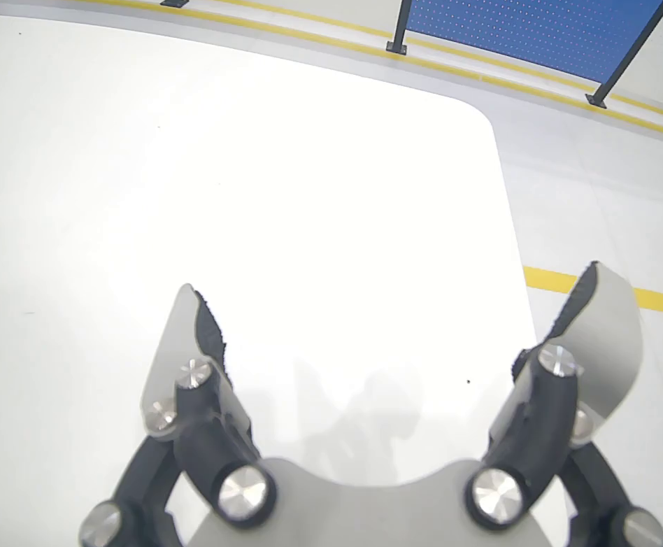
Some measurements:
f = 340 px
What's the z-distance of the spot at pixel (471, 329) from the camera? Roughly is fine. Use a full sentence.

Judging by eye, the spot at pixel (471, 329) is 24 cm from the camera.

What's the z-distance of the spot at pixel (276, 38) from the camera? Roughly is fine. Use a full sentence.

Judging by eye, the spot at pixel (276, 38) is 208 cm from the camera.

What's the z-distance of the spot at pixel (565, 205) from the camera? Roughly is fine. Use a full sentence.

Judging by eye, the spot at pixel (565, 205) is 143 cm from the camera.

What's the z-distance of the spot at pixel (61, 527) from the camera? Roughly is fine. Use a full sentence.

Judging by eye, the spot at pixel (61, 527) is 17 cm from the camera.

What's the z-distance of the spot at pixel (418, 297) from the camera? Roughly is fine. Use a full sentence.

Judging by eye, the spot at pixel (418, 297) is 25 cm from the camera.

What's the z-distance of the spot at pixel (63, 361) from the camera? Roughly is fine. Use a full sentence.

Judging by eye, the spot at pixel (63, 361) is 21 cm from the camera.

